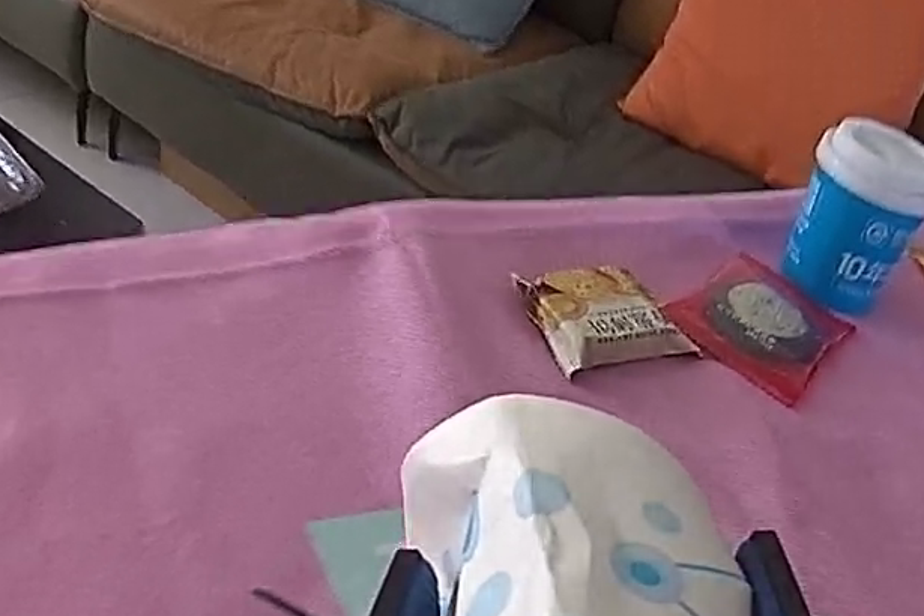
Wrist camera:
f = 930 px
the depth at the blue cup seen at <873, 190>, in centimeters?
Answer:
Its depth is about 36.2 centimeters.
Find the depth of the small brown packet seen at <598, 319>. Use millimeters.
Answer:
About 325 millimeters from the camera.
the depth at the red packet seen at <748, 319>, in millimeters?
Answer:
The depth is 365 millimeters.
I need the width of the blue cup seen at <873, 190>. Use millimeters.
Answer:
I'd put it at 49 millimeters.
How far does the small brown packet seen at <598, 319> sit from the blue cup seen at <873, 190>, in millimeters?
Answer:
I get 130 millimeters.
